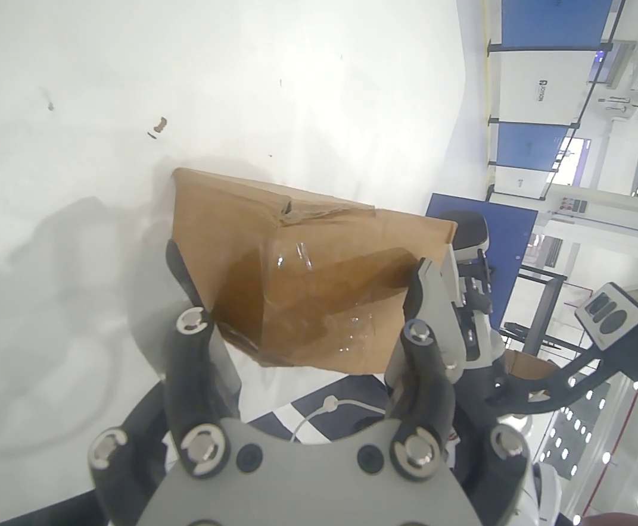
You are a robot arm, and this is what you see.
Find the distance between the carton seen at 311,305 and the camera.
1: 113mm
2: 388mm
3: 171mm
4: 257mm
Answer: 1
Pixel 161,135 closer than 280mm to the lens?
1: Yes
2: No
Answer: 1
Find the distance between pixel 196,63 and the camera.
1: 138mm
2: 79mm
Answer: 1
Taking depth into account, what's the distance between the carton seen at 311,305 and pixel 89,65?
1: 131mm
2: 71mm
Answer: 1
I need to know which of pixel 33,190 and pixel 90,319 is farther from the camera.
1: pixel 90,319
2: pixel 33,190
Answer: 1
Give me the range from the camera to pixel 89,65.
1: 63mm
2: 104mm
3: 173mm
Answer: 2
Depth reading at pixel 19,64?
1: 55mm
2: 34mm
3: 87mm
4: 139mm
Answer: 3
